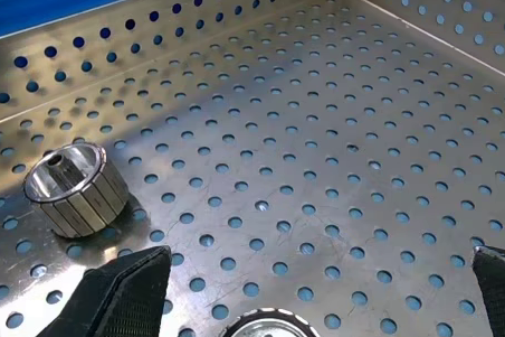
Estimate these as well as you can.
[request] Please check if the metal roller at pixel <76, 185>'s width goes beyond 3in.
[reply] No.
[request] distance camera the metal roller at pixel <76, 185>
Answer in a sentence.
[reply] The z-distance from the camera to the metal roller at pixel <76, 185> is 17.3cm.
